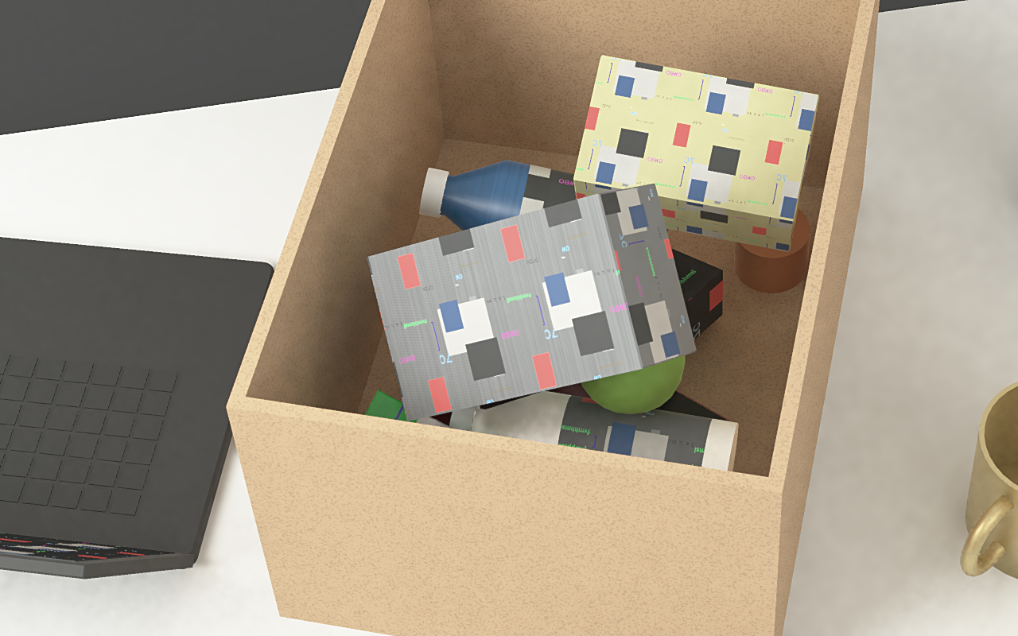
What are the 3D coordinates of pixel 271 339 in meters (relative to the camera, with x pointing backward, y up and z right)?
(-1.351, -0.012, -0.131)

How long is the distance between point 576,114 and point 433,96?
0.322 ft

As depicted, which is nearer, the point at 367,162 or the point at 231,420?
the point at 231,420

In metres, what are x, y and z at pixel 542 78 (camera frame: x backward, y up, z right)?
(-1.640, 0.161, 0.022)

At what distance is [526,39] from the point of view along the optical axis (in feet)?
5.291

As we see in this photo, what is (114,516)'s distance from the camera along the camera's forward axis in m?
1.524

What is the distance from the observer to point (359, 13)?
75.65 inches

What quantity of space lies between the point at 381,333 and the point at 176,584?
0.220 metres

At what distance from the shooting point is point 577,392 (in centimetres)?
155.1

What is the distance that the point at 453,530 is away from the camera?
1362mm

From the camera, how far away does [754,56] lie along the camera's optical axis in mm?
1578

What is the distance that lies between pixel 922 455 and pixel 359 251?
14.72 inches

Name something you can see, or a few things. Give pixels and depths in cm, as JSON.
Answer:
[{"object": "box", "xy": [532, 303], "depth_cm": 134.1}]

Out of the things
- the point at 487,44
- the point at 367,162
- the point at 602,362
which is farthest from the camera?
the point at 487,44

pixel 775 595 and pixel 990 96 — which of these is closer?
pixel 775 595

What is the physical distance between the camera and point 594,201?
1311mm

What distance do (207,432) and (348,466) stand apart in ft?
0.817

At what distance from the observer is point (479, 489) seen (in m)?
1.322
